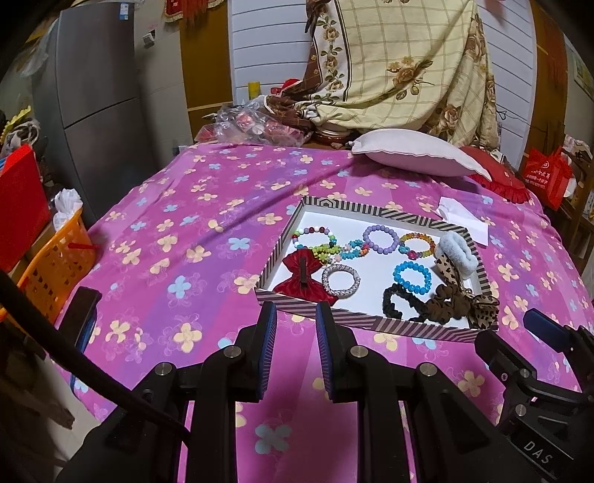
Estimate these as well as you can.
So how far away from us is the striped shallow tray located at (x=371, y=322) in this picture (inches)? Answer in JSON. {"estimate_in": 9.6}
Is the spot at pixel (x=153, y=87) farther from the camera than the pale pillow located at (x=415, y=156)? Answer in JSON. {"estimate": true}
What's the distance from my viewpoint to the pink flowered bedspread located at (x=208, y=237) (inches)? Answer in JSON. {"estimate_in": 15.0}
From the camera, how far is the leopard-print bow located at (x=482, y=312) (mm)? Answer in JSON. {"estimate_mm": 224}
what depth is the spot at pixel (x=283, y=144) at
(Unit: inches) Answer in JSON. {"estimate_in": 32.2}
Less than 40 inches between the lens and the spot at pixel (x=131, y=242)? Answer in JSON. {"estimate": true}
